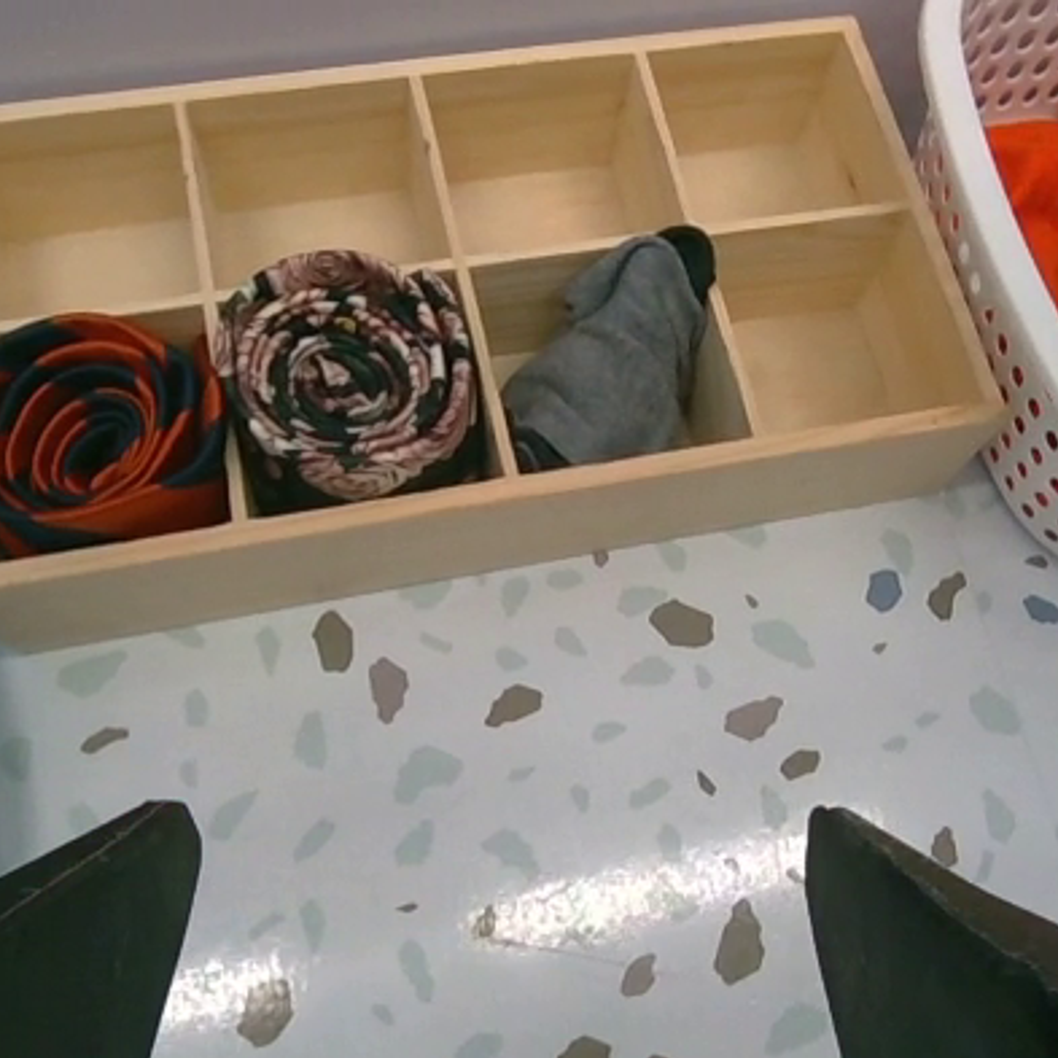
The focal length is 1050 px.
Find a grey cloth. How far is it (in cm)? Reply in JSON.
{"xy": [607, 389], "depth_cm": 31.6}
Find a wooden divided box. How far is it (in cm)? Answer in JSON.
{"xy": [488, 168], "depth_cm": 37.8}
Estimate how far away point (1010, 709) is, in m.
0.346
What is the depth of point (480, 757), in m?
0.326
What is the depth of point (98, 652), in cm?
32.6
